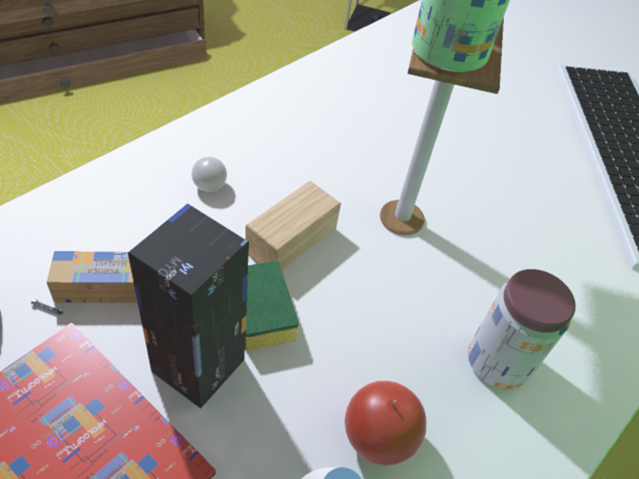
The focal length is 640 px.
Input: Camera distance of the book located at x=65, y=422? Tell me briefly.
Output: Depth: 24.1 in.
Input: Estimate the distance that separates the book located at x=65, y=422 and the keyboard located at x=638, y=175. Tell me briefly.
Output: roughly 32.4 in
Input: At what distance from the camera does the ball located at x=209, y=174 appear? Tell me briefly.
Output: Its depth is about 31.6 in.
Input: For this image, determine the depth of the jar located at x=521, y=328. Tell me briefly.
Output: Around 24.2 in.
